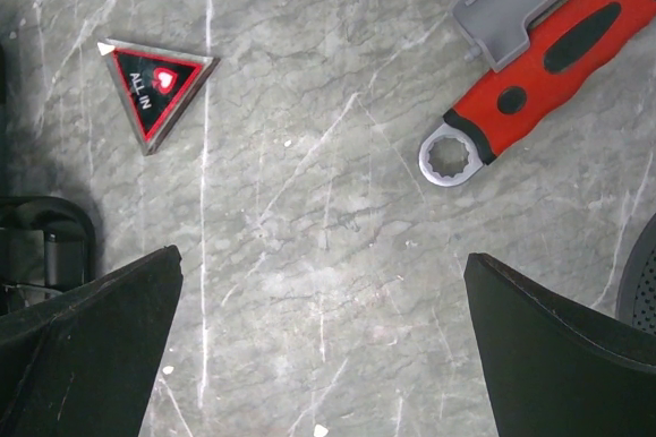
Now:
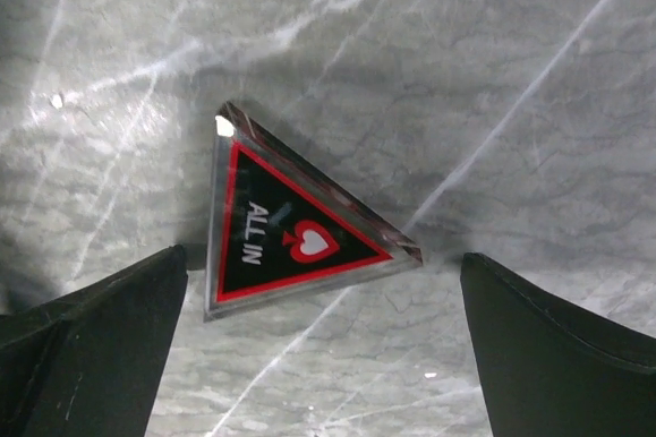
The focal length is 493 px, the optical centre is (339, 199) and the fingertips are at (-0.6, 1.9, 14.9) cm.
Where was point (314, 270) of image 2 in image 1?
[175, 93]
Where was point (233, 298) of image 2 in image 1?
[152, 134]
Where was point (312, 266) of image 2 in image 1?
[172, 92]
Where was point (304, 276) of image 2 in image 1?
[173, 101]
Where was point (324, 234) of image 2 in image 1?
[167, 71]
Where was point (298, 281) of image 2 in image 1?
[174, 107]
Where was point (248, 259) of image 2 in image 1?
[145, 106]
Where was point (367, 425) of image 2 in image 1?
[282, 208]
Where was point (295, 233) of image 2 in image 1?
[155, 78]
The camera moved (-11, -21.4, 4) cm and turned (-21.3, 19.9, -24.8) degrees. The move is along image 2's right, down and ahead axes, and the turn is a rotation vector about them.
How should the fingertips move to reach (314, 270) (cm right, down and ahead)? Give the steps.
Match in image 1: (175, 93)
Lens distortion: small
Without the rotation = (175, 93) rotated by (21.3, -19.9, 24.8) degrees = (30, -314)
Parallax in y = -314 − 270 = -584 px
Pixels from centre = -314 − 199 = -513 px
Depth = (focal length × move down − pixels from centre × move ahead) ÷ parallax = (493 × (-21.4) − (-513) × 4) ÷ (-584) = (-10550.2 − (-2052)) ÷ (-584) = -8498.2 ÷ (-584) = 14.6 cm
Right of the camera = (x − centre x) × depth ÷ focal length = (314 − 339) × 14.6 ÷ 493 = -0.7 cm
Down from the camera = (y − centre y) × depth ÷ focal length = (270 − 199) × 14.6 ÷ 493 = 2.1 cm
Offset = (right, down, depth) − fingertips = (-0.7, 2.1, 14.6) − (-0.6, 1.9, 14.9) = (-0.1, 0.2, -0.3) cm
Between the fingers? yes
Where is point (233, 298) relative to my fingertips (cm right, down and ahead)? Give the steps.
Match in image 1: (152, 134)
Lens distortion: small
Without the rotation = (152, 134) rotated by (21.3, -19.9, 24.8) degrees = (-24, -272)
Parallax in y = -272 − 298 = -570 px
Pixels from centre = -272 − 199 = -471 px
Depth = (focal length × move down − pixels from centre × move ahead) ÷ parallax = (493 × (-21.4) − (-471) × 4) ÷ (-570) = (-10550.2 − (-1884)) ÷ (-570) = -8666.2 ÷ (-570) = 15.2 cm
Right of the camera = (x − centre x) × depth ÷ focal length = (233 − 339) × 15.2 ÷ 493 = -3.3 cm
Down from the camera = (y − centre y) × depth ÷ focal length = (298 − 199) × 15.2 ÷ 493 = 3.1 cm
Offset = (right, down, depth) − fingertips = (-3.3, 3.1, 15.2) − (-0.6, 1.9, 14.9) = (-2.7, 1.2, 0.3) cm
Between the fingers? maybe
